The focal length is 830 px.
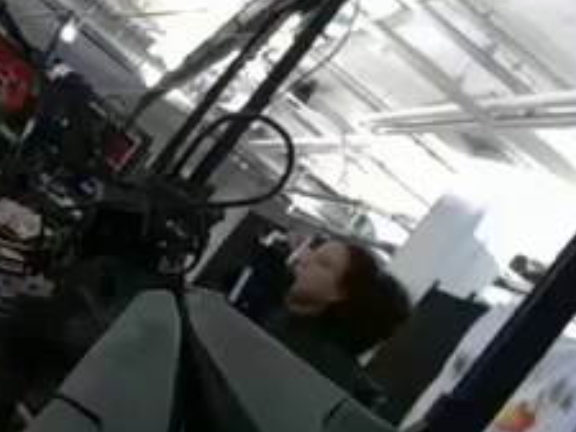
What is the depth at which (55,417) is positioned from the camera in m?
0.069

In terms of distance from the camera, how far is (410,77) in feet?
17.108

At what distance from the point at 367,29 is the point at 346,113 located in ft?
1.718

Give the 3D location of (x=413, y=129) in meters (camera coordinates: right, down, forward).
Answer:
(0.709, -0.524, 5.204)

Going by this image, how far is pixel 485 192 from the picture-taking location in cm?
508.6

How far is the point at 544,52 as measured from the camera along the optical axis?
14.509 feet

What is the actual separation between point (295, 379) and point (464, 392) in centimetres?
77.4

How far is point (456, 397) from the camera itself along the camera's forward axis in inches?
32.49

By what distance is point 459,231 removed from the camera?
5053 mm

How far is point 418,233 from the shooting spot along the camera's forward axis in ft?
16.750

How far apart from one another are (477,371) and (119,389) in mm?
788

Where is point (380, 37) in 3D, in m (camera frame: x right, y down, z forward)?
(0.526, -1.091, 5.232)

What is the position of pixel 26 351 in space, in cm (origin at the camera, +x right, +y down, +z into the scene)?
(-23.9, 12.5, 73.5)

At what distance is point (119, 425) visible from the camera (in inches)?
2.67

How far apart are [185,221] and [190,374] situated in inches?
24.23

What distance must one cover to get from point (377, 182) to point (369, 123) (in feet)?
1.199

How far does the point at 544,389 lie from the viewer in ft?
12.061
